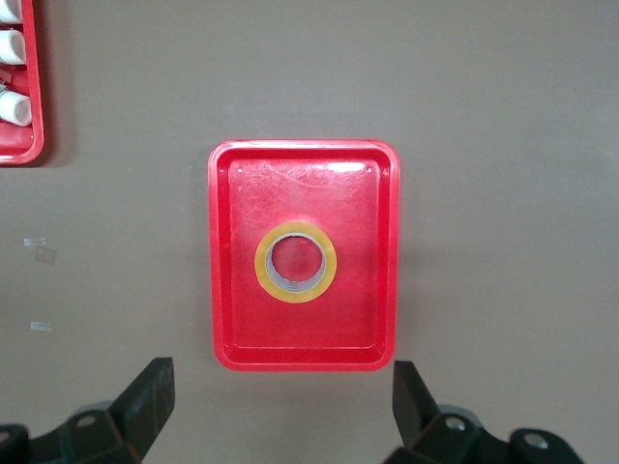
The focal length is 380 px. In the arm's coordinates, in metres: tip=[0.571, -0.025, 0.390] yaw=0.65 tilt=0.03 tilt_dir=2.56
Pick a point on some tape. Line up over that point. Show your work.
Tape: pixel (282, 289)
Where the gripper would land: (305, 251)
Error right in the picture ≈ -0.030 m
Error up in the picture ≈ -0.046 m
Picture right, in the arm's axes = (cos(yaw), sin(yaw)) = (cos(0.65), sin(0.65)) = (0.796, 0.605)
Picture up, in the arm's axes = (-sin(yaw), cos(yaw)) = (-0.605, 0.796)
Move = error right × picture right + error up × picture up = -0.030 × (0.796, 0.605) + (-0.046) × (-0.605, 0.796) = (0.004, -0.055) m
New position = tip + move = (0.571, -0.025) + (0.004, -0.055) = (0.575, -0.080) m
Distance to move = √(0.004² + (-0.055)²) = 0.055 m
Lined up before the move (within 0.02 m)? 0.055 ≥ 0.02, so no
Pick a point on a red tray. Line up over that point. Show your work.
Red tray: pixel (321, 195)
Where the gripper would land: (305, 251)
Error right in the picture ≈ 0.025 m
Error up in the picture ≈ 0.081 m
Picture right, in the arm's axes = (cos(yaw), sin(yaw)) = (cos(0.65), sin(0.65)) = (0.796, 0.605)
Picture up, in the arm's axes = (-sin(yaw), cos(yaw)) = (-0.605, 0.796)
Move = error right × picture right + error up × picture up = 0.025 × (0.796, 0.605) + 0.081 × (-0.605, 0.796) = (-0.029, 0.080) m
New position = tip + move = (0.571, -0.025) + (-0.029, 0.080) = (0.542, 0.055) m
Distance to move = √((-0.029)² + 0.080²) = 0.085 m
Lined up before the move (within 0.02 m)? 0.085 ≥ 0.02, so no
